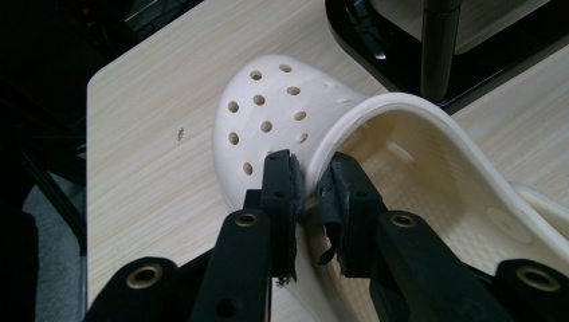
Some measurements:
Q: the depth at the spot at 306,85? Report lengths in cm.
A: 17.0 centimeters
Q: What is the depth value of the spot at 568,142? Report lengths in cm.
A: 16.0 centimeters
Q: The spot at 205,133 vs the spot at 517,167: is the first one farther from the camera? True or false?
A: true
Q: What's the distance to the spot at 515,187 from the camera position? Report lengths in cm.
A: 15.5 centimeters
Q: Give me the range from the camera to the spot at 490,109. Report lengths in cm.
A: 18.4 centimeters
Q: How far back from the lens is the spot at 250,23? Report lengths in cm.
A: 32.9 centimeters
